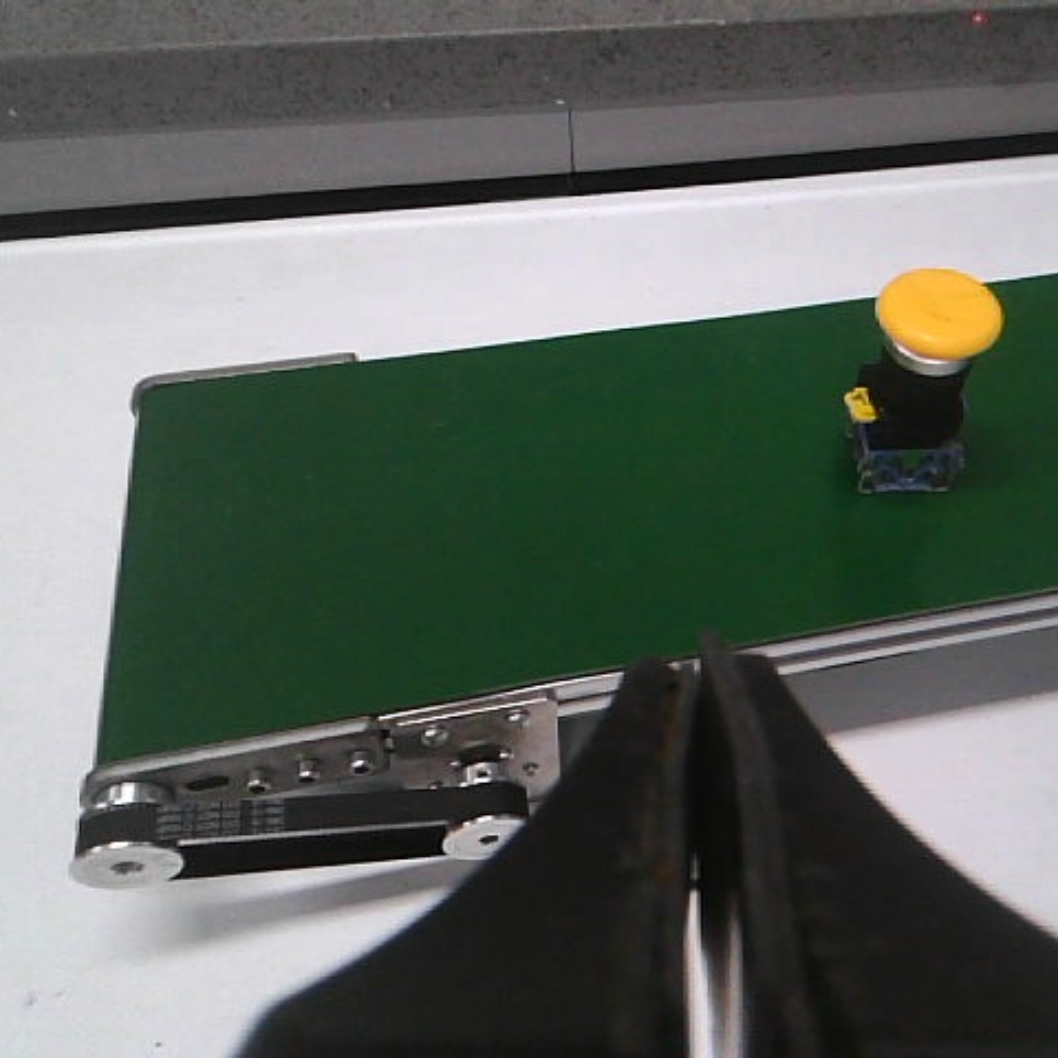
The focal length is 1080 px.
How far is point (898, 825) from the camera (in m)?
0.082
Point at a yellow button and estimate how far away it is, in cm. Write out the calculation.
Position in the image: (937, 314)
Opposite edges: (876, 315), (1001, 315)
Span in pixels = 1001 − 876 = 125 px
Actual span ≈ 3.7 cm
Distance from the camera = focal length × actual span / span in pixels = 1080 × 3.7 / 125 = 32.0 cm
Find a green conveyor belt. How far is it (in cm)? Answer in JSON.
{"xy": [384, 534], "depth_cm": 35.6}
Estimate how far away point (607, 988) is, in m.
0.061
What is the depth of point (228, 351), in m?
0.501
